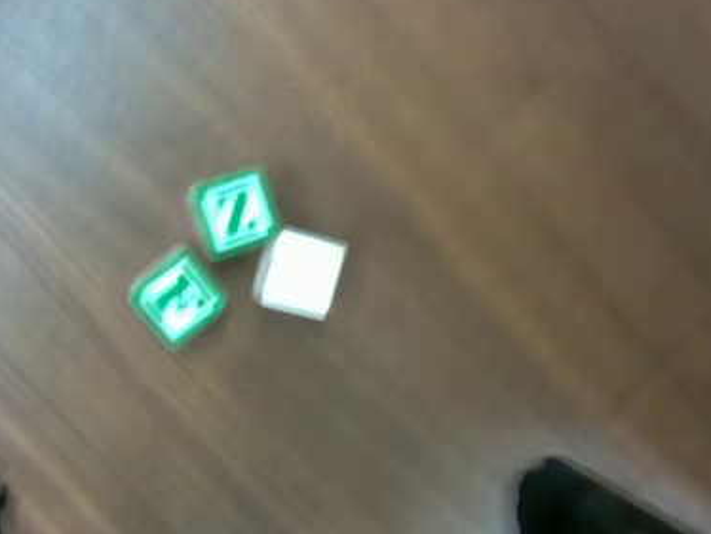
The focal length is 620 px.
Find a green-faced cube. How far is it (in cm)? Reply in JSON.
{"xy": [177, 297], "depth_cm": 25.1}
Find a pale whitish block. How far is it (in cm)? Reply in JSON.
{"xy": [303, 257], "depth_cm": 26.0}
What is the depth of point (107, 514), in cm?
28.7
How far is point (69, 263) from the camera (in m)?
0.272
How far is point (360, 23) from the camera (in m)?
0.285
